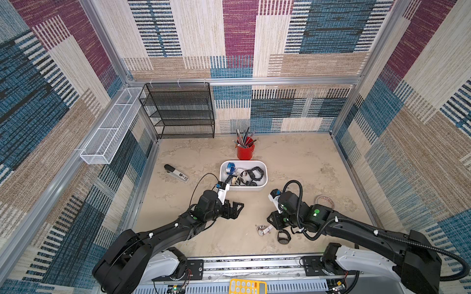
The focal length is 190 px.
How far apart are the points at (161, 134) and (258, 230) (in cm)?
77.7
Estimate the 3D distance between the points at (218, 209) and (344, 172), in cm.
75.9
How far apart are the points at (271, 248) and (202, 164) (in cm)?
56.6
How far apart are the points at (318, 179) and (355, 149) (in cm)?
28.2
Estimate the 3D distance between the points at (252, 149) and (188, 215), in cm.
52.9
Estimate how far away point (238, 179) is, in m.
0.993
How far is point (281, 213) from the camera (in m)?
0.726
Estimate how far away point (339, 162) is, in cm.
109.9
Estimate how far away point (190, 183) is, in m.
1.008
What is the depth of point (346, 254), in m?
0.623
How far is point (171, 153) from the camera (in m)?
1.141
